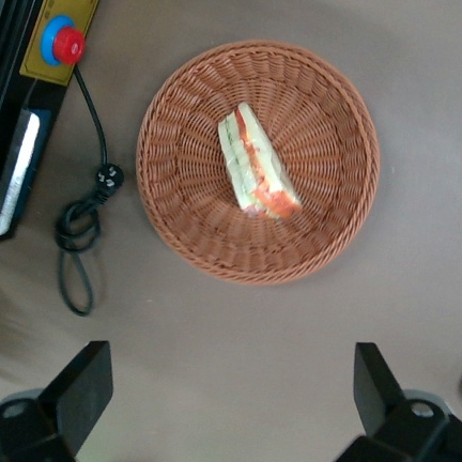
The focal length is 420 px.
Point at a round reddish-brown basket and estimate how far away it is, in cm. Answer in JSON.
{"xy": [334, 136], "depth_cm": 52.4}
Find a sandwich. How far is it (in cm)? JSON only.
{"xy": [256, 163], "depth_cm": 44.8}
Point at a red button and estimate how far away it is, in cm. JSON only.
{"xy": [60, 41], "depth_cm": 46.1}
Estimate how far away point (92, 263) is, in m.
0.591
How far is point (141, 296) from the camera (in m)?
0.594
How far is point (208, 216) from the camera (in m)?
0.555
